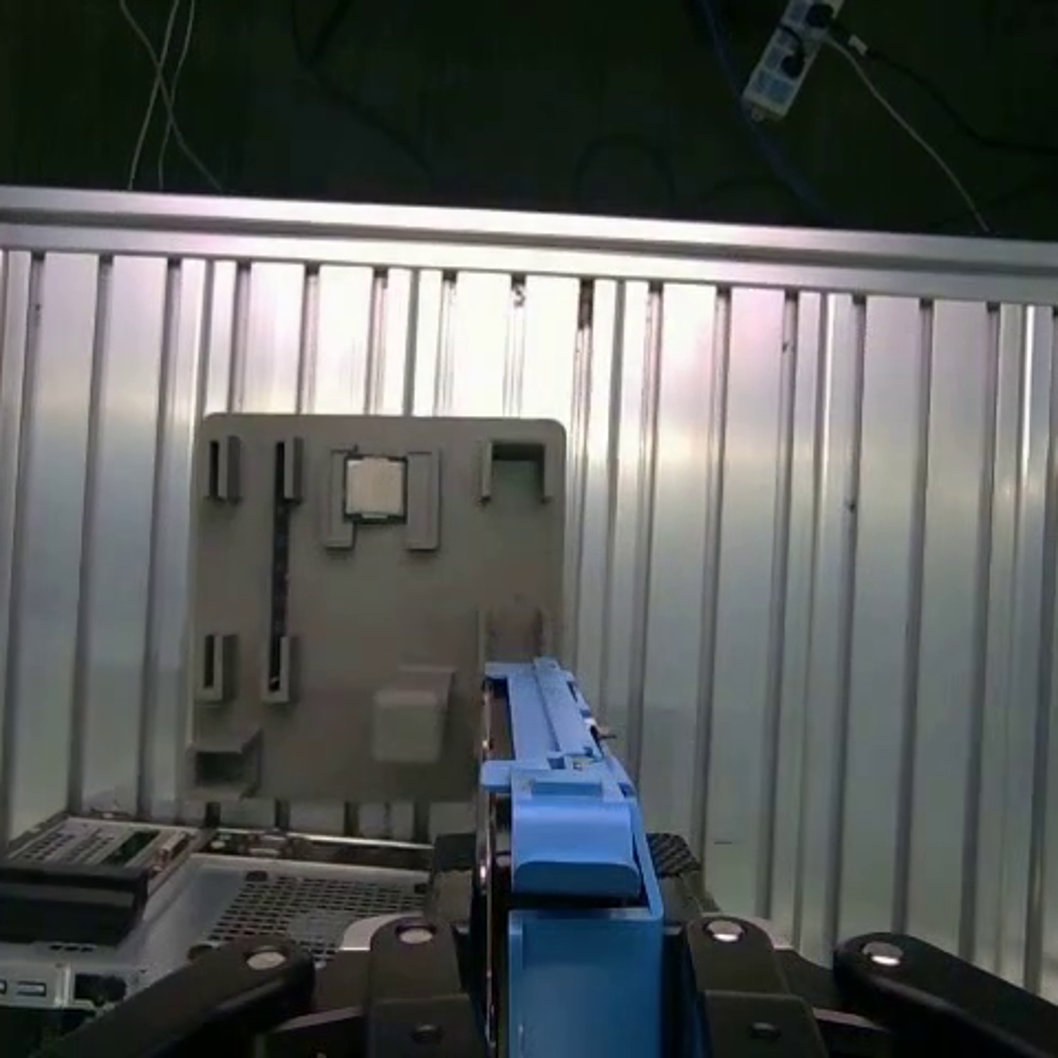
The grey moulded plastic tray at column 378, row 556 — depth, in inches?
19.5 in
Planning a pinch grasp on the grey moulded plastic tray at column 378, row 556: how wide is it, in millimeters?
207 mm
